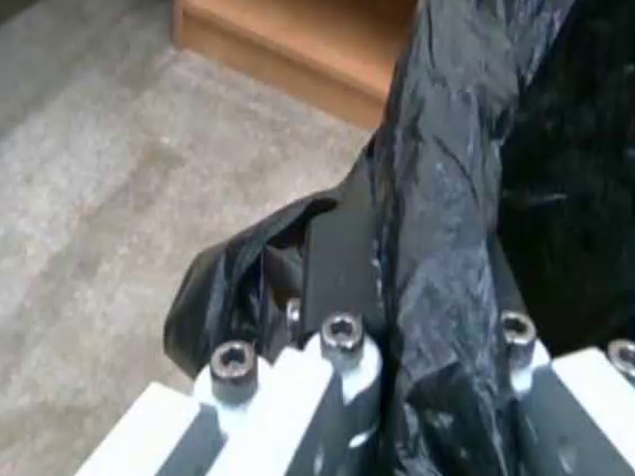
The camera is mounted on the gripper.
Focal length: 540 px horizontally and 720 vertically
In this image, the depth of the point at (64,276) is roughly 23.1 in.
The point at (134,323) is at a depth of 22.6 in.
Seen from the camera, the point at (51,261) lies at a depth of 23.4 in.
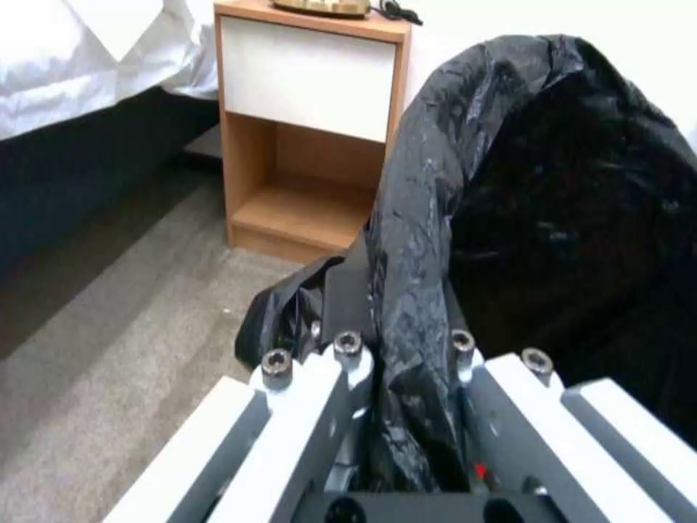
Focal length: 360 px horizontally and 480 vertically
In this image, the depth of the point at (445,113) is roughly 5.2 in.
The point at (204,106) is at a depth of 36.2 in.
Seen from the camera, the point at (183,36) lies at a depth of 24.8 in.
